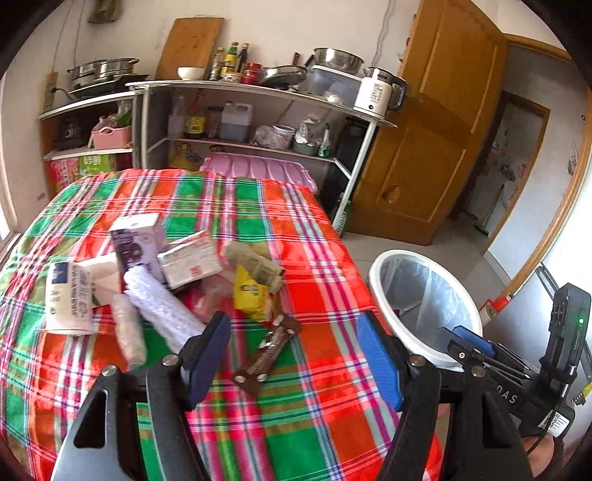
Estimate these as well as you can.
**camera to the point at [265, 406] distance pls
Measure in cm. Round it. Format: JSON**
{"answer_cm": 16}

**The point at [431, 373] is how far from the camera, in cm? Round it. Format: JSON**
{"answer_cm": 6}

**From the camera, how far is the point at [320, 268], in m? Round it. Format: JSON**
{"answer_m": 0.31}

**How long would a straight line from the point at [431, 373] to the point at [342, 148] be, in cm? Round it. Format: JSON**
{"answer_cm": 134}

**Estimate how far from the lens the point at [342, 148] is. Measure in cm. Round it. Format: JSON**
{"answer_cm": 121}

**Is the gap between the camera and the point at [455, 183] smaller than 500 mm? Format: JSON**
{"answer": false}

